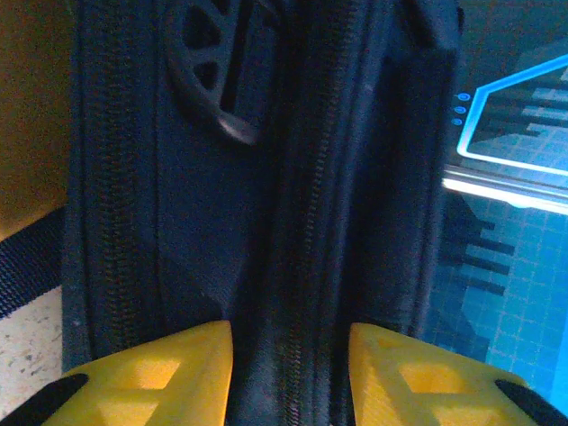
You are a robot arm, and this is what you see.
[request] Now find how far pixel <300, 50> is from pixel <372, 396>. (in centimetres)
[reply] 7.9 cm
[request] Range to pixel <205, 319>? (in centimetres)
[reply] 8.7 cm
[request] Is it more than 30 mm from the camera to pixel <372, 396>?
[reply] Yes
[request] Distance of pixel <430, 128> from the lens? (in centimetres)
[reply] 10.2 cm
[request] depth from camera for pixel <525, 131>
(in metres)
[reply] 0.572 m
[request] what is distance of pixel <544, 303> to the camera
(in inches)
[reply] 26.5 in
